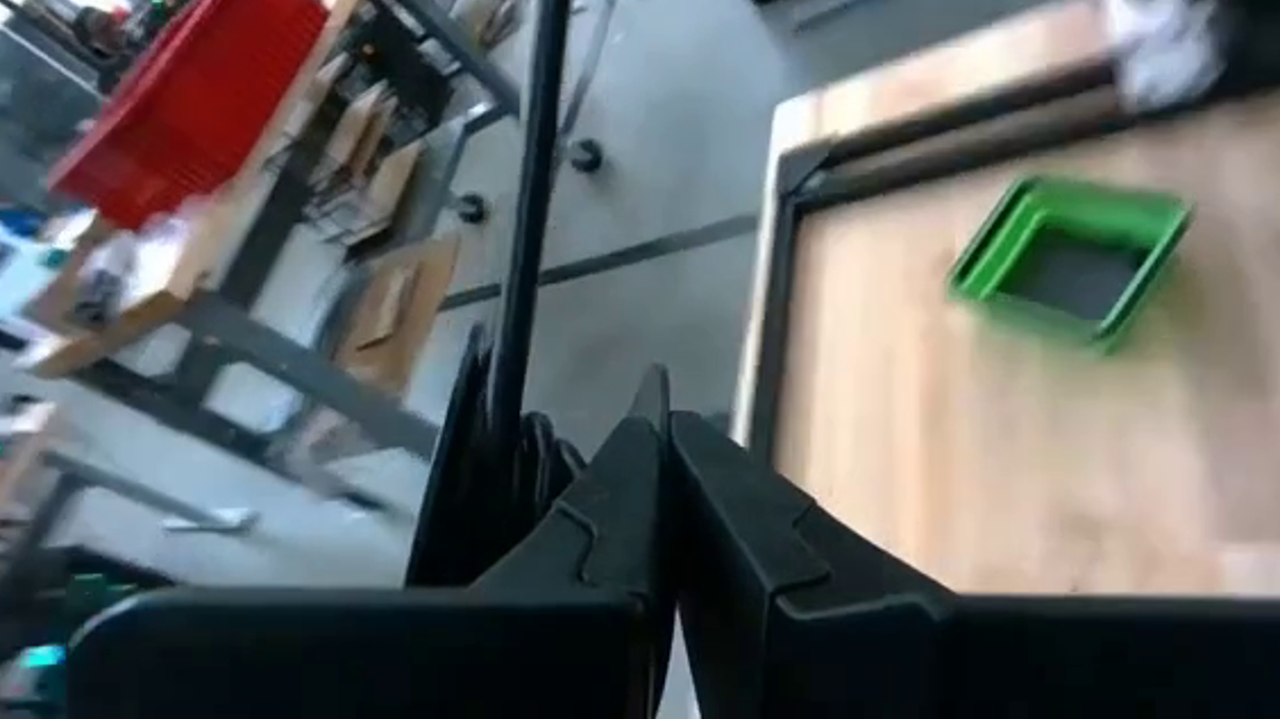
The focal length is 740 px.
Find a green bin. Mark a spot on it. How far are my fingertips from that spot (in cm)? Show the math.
Where the fingertips would meet: at (665, 445), depth ≈ 11.0 cm
Green bin: at (1072, 259), depth ≈ 53.6 cm
Ahead = object depth - fingertip depth = 53.6 - 11.0 = 42.6 cm
Right of the fingertips ≈ 33.9 cm
Down from the fingertips ≈ -6.1 cm
Total distance = sqrt(ahead^2 + right^2 + down^2) = sqrt(42.6^2 + 33.9^2 + (-6.1)^2) = 54.8 cm
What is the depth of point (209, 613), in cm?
3.5
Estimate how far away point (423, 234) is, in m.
2.150
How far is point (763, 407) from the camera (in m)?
0.645
